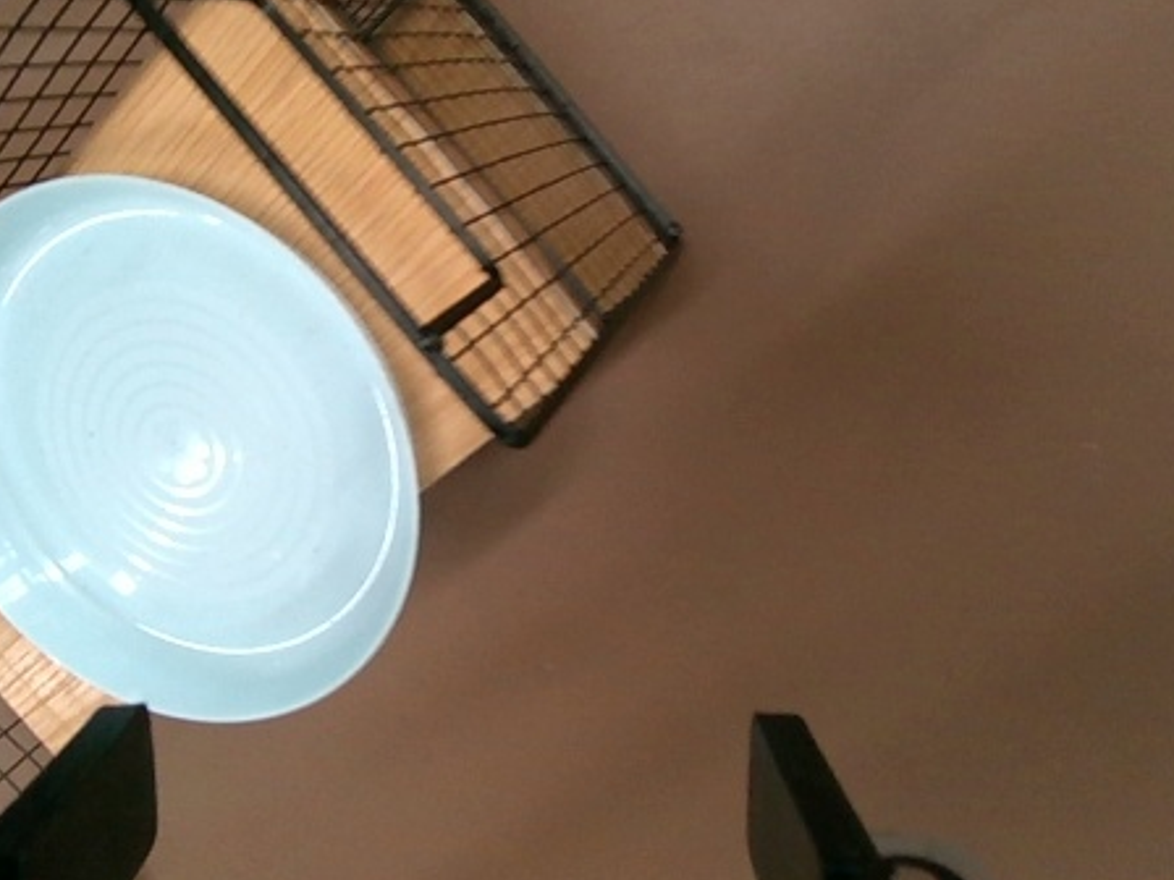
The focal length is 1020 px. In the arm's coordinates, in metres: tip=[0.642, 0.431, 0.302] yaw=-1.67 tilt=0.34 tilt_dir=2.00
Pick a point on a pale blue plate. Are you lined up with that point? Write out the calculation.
Pale blue plate: at (163, 446)
Where the gripper would land: (698, 312)
Gap right in the image ~ -0.144 m
Gap up in the image ~ -0.009 m
Image right, in the arm's axes = (cos(yaw), sin(yaw)) = (cos(-1.67), sin(-1.67)) = (-0.099, -0.995)
Image up, in the arm's axes = (-sin(yaw), cos(yaw)) = (0.995, -0.099)
Move = gap right * image right + gap up * image up = -0.144 * (-0.099, -0.995) + (-0.009) * (0.995, -0.099) = (0.005, 0.144) m
Goal = tip + move = (0.642, 0.431) + (0.005, 0.144) = (0.647, 0.575) m
Length of the move = sqrt(0.005**2 + 0.144**2) = 0.144 m
Lined up (within 0.02 m)? 0.144 >= 0.02, so no
